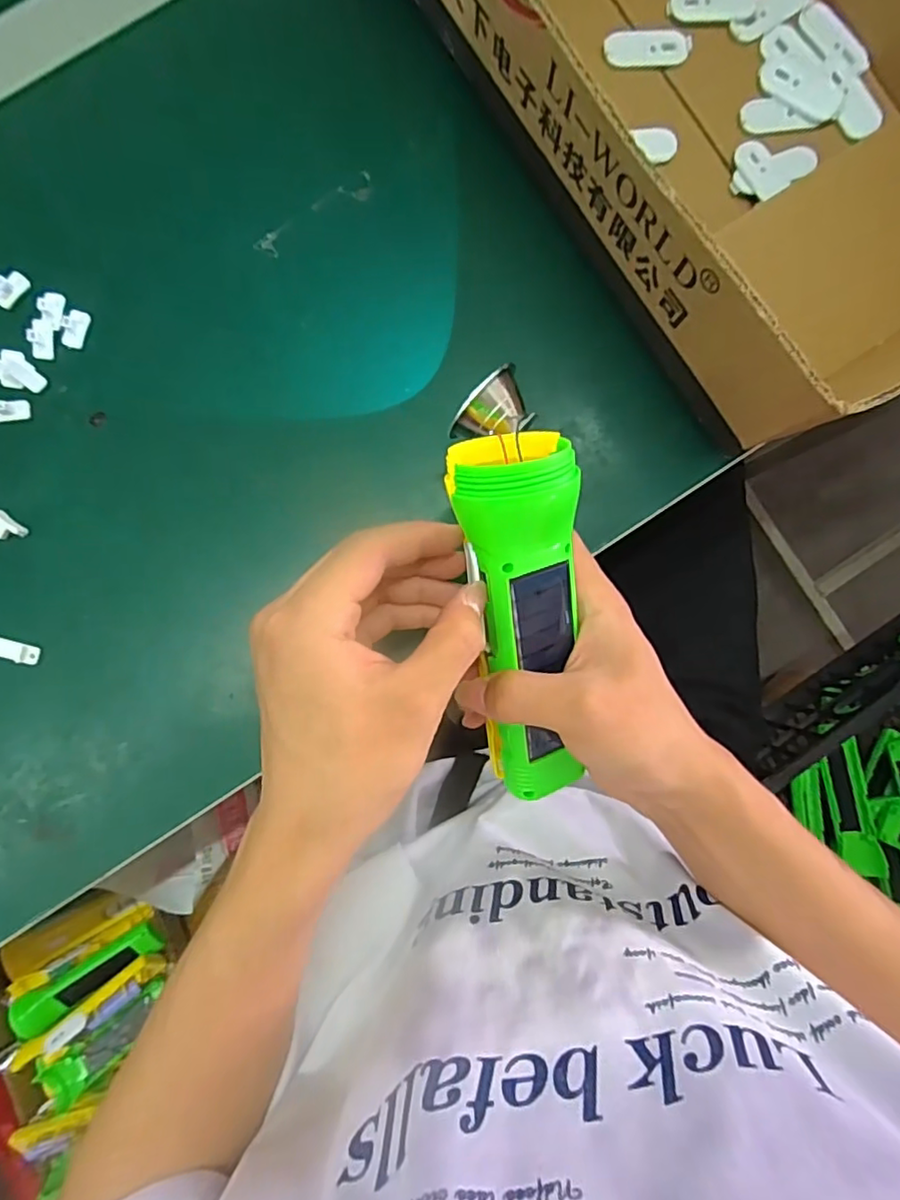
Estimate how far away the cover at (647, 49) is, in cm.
33.4
